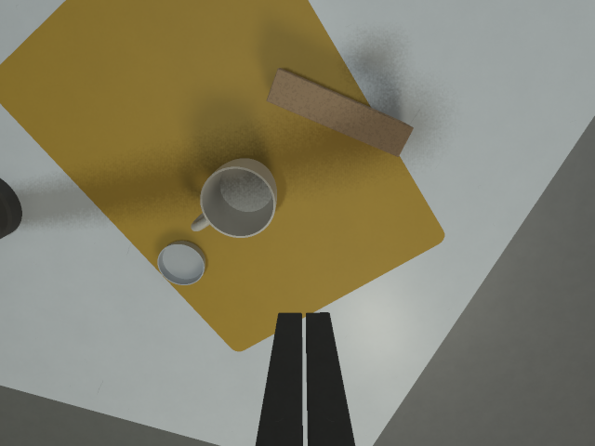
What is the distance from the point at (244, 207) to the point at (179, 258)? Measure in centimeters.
11.7 centimetres
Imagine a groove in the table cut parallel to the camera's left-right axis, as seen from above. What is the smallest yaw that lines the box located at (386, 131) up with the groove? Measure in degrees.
22°
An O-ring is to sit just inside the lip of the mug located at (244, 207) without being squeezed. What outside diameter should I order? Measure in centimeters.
7.4 centimetres
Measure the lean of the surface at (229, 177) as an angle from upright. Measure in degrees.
90°
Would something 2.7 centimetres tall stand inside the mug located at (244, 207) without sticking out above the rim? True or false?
true
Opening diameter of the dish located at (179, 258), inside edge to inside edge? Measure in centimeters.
5.8 centimetres
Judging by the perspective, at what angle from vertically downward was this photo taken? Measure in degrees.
23°
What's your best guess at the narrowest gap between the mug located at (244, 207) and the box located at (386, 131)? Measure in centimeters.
6.5 centimetres
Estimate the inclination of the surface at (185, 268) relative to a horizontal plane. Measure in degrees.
0°
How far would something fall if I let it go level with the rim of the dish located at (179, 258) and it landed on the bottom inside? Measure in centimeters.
1.1 centimetres
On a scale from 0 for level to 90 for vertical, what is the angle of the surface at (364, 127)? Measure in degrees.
0°
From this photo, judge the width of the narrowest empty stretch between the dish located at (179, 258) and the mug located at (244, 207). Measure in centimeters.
4.4 centimetres
